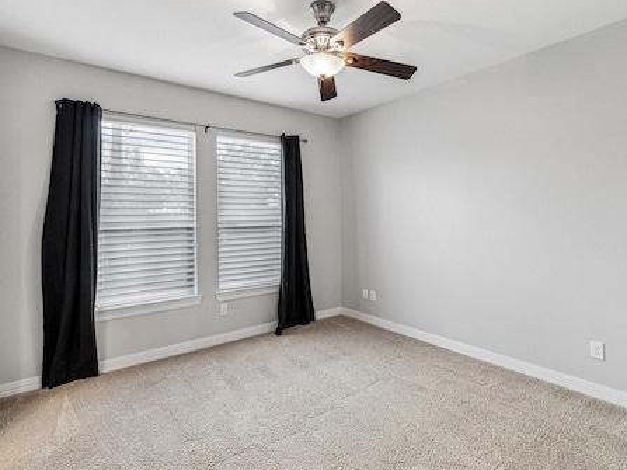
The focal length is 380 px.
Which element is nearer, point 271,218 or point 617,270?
point 617,270

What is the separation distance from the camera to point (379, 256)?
14.7 feet

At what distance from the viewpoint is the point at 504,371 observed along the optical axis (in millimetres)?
3236

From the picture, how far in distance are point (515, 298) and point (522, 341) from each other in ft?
1.19

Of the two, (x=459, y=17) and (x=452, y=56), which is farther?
(x=452, y=56)

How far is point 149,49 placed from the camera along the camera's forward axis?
2.93m

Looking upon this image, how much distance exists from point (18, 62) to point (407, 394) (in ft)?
12.9

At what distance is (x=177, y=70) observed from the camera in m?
3.34

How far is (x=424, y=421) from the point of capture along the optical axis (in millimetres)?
2501

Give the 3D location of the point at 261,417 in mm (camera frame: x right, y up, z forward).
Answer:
(-345, -1219, 2617)

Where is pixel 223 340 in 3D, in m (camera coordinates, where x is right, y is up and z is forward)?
(-0.94, -1.09, 4.06)

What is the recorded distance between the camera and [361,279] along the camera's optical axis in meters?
4.77

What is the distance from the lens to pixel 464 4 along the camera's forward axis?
2293 mm

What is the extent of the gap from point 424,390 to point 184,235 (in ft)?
8.52

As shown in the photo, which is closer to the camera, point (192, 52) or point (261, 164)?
point (192, 52)

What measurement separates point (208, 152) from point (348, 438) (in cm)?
290

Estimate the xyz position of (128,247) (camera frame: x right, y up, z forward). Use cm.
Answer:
(-168, -11, 350)

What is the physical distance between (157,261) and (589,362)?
3703 mm

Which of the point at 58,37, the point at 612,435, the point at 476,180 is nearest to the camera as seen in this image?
the point at 612,435

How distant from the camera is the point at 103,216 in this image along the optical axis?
335 cm

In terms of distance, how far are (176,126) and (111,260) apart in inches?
54.1

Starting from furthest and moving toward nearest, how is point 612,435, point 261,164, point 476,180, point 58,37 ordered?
point 261,164 → point 476,180 → point 58,37 → point 612,435

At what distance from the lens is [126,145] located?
11.3 feet
